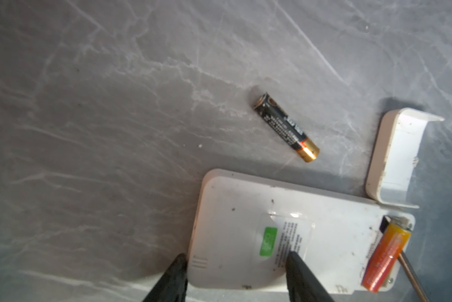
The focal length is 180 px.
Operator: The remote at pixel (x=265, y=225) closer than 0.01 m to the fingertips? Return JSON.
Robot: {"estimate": false}
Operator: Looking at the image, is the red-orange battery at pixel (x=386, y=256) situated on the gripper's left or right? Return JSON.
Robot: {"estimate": "right"}
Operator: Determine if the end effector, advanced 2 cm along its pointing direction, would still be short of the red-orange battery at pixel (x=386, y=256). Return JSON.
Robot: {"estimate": false}
